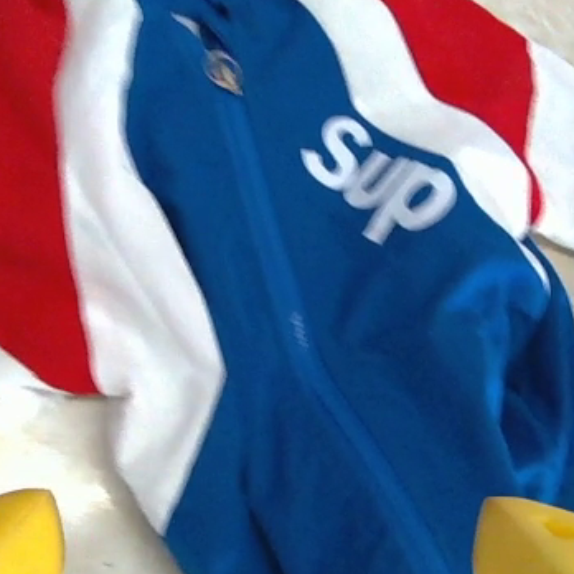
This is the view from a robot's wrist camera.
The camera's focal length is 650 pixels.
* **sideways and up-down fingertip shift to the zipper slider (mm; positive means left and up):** +26, +25
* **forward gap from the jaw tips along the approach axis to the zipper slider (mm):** 297
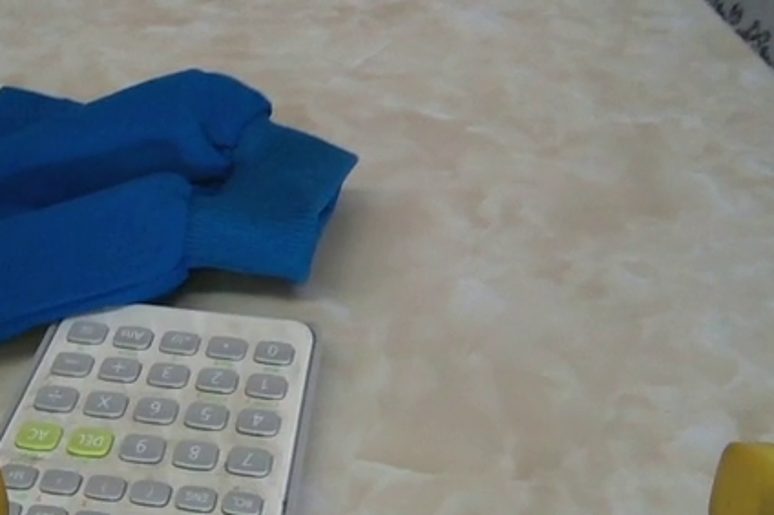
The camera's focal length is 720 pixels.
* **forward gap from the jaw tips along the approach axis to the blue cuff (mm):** 132
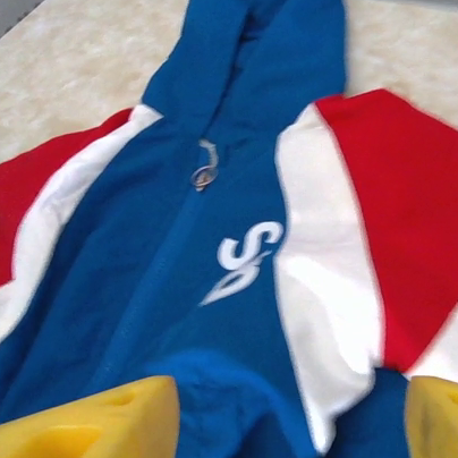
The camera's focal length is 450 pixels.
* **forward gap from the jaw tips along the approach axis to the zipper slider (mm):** 275
